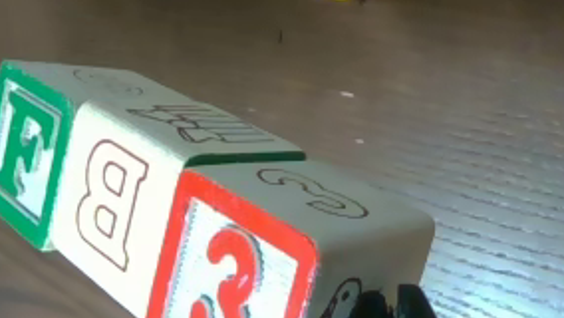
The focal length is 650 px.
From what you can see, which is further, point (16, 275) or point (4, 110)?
point (16, 275)

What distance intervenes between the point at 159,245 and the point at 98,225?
0.64 inches

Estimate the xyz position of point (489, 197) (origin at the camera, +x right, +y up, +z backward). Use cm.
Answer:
(6.8, -1.3, -20.6)

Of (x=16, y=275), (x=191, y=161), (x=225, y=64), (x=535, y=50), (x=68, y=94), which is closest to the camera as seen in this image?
(x=191, y=161)

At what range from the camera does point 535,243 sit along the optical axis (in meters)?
0.198

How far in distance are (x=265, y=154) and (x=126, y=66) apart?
0.668ft

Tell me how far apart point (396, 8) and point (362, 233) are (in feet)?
0.488

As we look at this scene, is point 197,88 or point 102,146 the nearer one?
point 102,146

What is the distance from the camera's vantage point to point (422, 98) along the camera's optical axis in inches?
8.60

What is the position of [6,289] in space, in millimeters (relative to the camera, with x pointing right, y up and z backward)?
(-139, -66, -360)

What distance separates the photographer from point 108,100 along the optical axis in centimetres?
12.4

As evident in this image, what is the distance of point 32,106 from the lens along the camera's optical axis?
0.131 metres

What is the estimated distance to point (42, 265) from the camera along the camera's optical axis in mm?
343

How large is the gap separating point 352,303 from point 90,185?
5.2cm

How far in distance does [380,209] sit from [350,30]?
0.143m

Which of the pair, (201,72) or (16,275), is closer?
(201,72)

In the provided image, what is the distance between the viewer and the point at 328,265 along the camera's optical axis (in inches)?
3.38

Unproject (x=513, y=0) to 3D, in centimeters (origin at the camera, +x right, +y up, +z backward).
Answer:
(7.5, 5.1, -19.8)

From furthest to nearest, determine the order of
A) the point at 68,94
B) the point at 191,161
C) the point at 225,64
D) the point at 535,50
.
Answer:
the point at 225,64, the point at 535,50, the point at 68,94, the point at 191,161

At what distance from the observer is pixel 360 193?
0.107 m

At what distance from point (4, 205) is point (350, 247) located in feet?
0.261

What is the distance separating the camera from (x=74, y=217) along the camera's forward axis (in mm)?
121

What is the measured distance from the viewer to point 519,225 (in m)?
0.201
